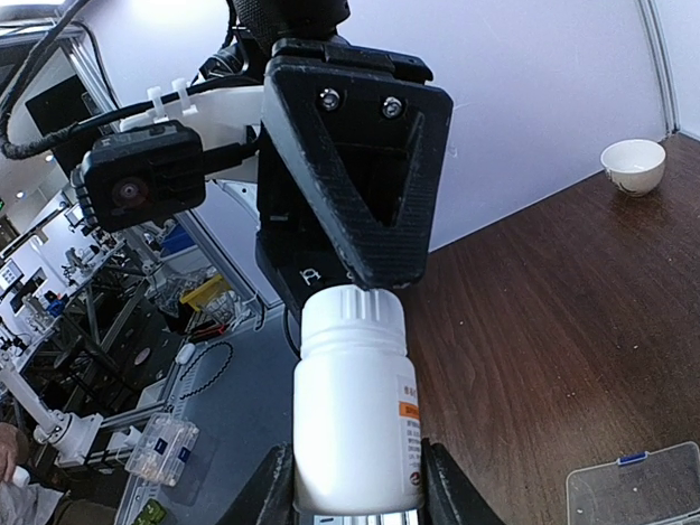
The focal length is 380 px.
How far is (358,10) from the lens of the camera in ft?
1.713

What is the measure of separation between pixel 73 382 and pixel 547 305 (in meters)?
3.519

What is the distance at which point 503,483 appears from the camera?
31.6 centimetres

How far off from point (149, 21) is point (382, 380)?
0.713 m

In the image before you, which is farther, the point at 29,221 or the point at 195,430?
the point at 29,221

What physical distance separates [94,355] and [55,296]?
84.5cm

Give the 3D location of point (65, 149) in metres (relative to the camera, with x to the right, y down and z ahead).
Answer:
(-0.594, -0.234, 0.613)

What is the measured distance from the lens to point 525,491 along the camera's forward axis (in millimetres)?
295

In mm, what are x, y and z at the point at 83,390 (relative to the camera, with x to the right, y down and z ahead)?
(-2304, 1107, 2596)

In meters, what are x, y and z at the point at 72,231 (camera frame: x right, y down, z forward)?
(-3.122, -0.345, 3.471)

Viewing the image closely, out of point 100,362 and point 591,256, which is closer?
point 591,256

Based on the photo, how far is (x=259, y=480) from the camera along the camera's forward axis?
0.073m

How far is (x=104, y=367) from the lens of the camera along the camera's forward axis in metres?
2.737

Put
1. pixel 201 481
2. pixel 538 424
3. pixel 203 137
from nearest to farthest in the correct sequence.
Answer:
1. pixel 203 137
2. pixel 538 424
3. pixel 201 481

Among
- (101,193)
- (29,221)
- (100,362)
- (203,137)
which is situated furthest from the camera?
(29,221)

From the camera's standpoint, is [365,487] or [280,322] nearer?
[365,487]

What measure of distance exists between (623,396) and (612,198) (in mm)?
373

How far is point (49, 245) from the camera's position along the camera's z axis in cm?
312.2

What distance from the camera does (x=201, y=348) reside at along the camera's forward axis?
2.761ft

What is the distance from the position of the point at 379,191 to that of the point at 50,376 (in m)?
3.656

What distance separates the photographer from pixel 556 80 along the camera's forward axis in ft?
1.876

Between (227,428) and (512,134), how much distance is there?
2.381ft

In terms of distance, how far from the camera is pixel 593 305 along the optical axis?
417 millimetres
